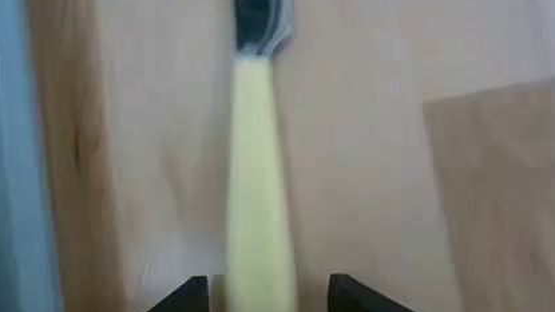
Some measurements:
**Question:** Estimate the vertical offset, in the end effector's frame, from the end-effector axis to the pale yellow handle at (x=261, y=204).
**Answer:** 2.1 centimetres up

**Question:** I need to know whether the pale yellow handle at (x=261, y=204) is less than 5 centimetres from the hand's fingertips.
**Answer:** yep

